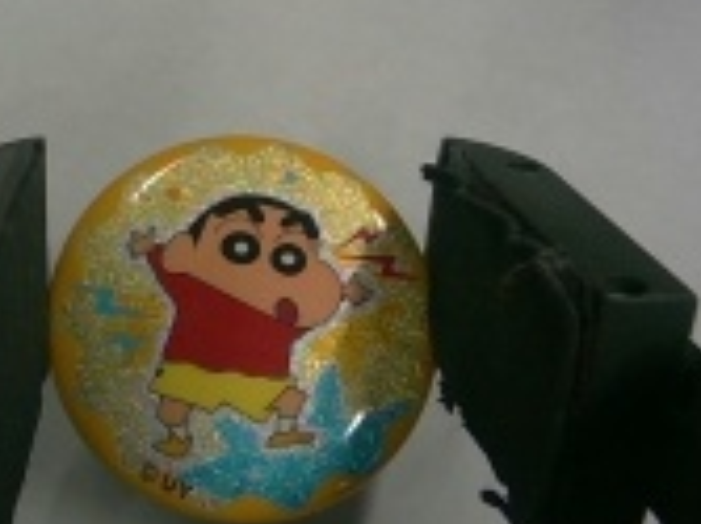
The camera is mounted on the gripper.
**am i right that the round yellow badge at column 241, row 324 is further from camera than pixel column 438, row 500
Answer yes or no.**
No

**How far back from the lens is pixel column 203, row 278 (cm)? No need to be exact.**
9 cm

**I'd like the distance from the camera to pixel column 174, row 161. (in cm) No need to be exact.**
9 cm

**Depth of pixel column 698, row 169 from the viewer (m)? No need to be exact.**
0.15 m

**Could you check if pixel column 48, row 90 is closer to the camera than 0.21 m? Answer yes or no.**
Yes

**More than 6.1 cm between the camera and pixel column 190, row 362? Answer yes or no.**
Yes

